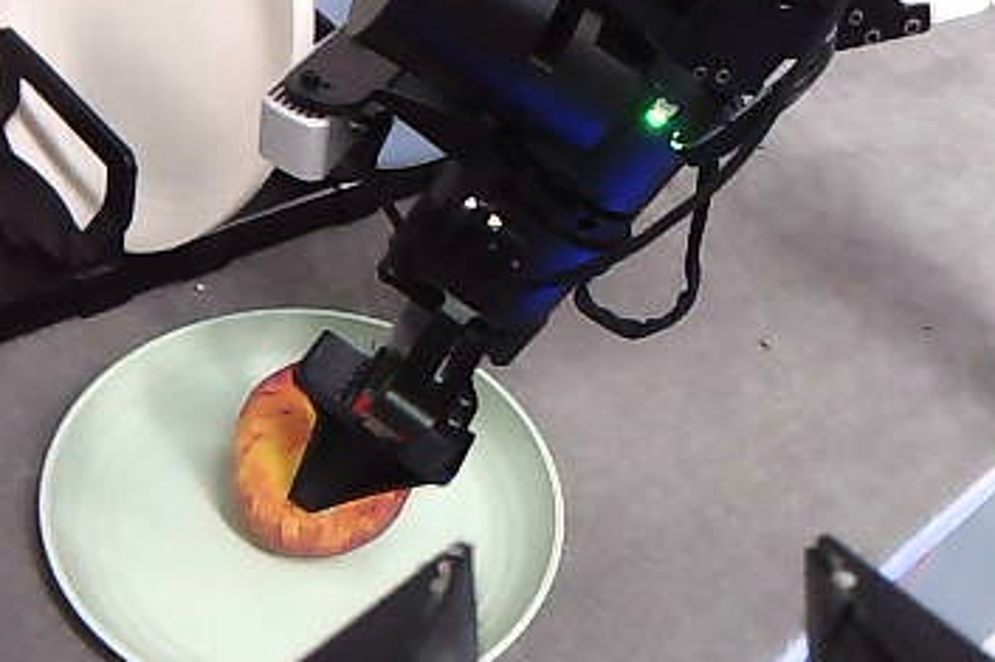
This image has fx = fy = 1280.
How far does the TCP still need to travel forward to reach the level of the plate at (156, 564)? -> around 32.2 centimetres
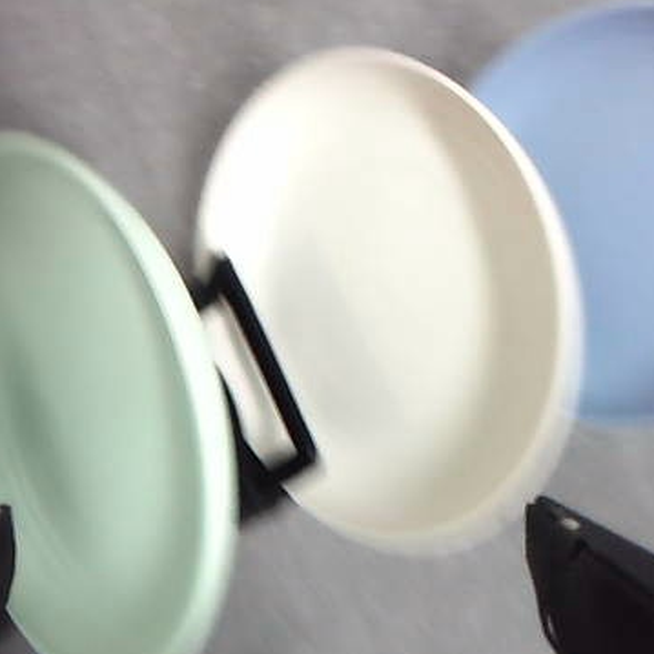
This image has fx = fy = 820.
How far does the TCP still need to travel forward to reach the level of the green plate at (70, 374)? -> around 17.9 centimetres
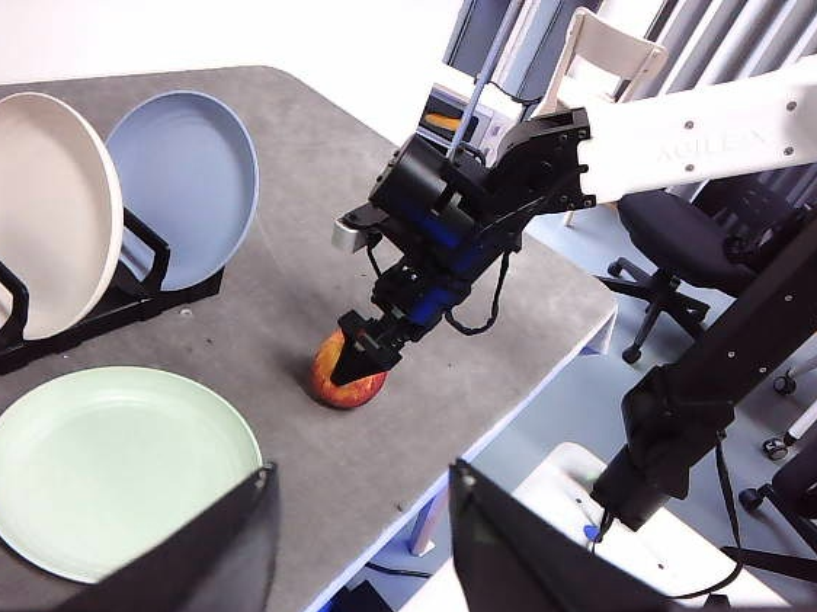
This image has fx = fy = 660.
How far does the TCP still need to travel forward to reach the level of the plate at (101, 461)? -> around 34.6 centimetres
